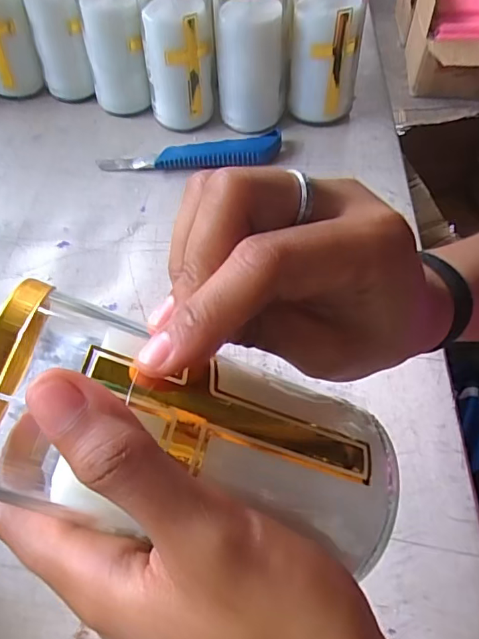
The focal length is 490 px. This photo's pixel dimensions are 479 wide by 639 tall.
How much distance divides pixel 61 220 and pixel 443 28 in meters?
1.836

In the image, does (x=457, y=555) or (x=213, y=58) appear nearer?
(x=457, y=555)

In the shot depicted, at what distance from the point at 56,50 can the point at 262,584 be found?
54.3 cm

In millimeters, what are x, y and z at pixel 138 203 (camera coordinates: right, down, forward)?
(-94, -107, 441)

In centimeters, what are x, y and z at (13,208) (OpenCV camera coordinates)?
(-20.9, -10.2, 43.2)

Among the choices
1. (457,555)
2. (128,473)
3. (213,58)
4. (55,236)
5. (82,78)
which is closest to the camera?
(128,473)

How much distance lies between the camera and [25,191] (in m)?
0.446

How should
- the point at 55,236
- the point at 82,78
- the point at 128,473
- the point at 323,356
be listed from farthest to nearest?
the point at 82,78 → the point at 55,236 → the point at 323,356 → the point at 128,473

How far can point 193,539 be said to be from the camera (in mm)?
118

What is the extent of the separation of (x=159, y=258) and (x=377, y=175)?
21.8 centimetres

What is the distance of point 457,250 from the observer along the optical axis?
0.279 meters

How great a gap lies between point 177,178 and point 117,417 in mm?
363

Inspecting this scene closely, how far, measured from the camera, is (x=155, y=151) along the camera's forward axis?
48.2 cm

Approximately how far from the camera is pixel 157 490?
0.119 metres

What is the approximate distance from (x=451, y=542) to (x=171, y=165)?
372 mm

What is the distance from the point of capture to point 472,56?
1723 millimetres

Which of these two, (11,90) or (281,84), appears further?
(11,90)

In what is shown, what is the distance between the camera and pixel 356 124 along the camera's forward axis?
50.6cm

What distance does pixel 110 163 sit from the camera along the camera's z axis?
1.561 ft

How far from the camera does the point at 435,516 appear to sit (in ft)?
0.912

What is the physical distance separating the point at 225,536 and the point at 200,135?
1.486 feet

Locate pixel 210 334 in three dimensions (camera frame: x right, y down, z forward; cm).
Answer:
(-0.8, 0.4, 13.5)

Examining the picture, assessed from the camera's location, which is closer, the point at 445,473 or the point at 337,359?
the point at 337,359
